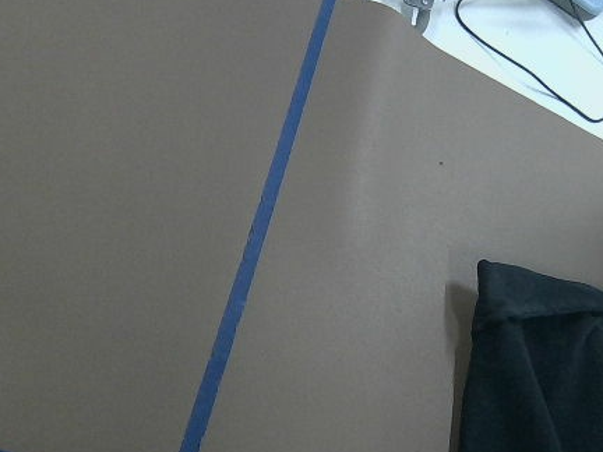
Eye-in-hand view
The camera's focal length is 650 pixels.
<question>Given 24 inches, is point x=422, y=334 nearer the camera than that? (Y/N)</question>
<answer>Y</answer>
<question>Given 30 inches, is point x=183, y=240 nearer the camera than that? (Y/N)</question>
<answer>Y</answer>
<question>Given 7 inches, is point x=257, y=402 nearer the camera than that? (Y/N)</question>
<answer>N</answer>
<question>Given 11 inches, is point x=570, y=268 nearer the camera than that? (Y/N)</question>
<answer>N</answer>
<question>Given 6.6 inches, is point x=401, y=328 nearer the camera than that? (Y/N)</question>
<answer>N</answer>
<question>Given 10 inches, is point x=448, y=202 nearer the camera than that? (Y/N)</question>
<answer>N</answer>
